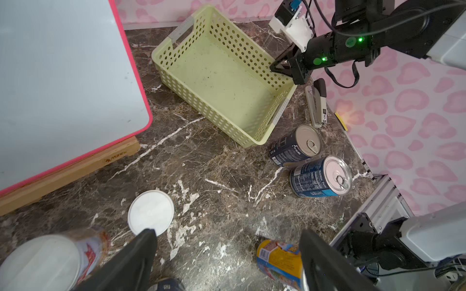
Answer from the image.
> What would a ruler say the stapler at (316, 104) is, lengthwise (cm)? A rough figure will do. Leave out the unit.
15
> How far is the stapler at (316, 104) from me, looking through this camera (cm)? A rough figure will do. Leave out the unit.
55
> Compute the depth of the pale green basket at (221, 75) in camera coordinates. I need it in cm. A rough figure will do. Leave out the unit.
47
